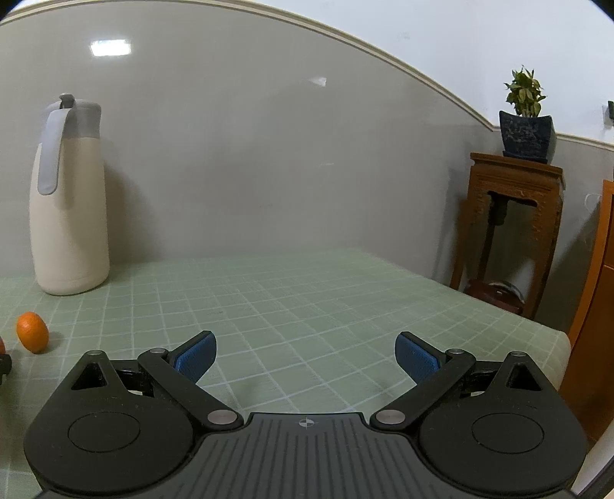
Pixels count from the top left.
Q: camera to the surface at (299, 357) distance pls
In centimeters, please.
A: 24.8 centimeters.
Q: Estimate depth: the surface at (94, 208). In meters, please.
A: 0.299 meters.
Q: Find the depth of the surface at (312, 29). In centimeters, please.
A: 48.9 centimeters.
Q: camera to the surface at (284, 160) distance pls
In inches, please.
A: 21.9 inches.
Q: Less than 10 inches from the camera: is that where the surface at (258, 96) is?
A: No.
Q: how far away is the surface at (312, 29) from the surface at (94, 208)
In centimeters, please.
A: 57.8 centimeters.
